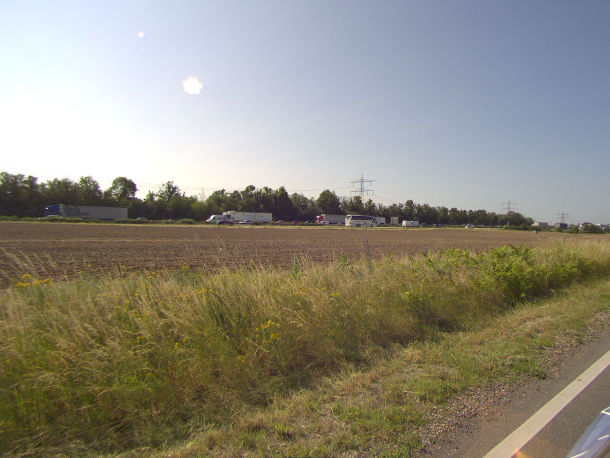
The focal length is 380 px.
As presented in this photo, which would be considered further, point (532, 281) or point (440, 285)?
point (532, 281)

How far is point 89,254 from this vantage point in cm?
1281

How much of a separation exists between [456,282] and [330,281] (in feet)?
8.58

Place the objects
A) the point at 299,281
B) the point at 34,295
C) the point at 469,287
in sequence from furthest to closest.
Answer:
the point at 469,287
the point at 299,281
the point at 34,295

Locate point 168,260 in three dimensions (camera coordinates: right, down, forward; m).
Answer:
(-4.29, 0.94, 11.94)

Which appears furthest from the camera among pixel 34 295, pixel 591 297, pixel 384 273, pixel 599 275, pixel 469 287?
pixel 599 275

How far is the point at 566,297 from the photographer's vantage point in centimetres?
821

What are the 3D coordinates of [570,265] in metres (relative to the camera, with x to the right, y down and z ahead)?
(7.76, 1.01, 10.98)

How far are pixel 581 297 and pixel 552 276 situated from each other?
1841 millimetres

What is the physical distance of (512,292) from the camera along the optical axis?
8.86 m

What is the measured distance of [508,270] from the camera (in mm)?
8773

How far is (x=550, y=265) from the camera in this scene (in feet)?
33.7

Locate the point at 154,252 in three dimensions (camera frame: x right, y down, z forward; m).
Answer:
(-5.68, 0.83, 14.34)

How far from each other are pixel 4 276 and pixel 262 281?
596cm

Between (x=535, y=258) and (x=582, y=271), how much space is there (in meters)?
1.85

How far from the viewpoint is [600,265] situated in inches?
523

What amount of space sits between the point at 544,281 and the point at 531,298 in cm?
195

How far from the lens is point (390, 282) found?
275 inches

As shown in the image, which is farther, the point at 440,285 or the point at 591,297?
the point at 591,297

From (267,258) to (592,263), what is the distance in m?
11.3

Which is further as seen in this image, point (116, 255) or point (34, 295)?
point (116, 255)

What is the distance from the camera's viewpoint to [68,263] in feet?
33.9

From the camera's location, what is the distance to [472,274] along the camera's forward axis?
8.13 m
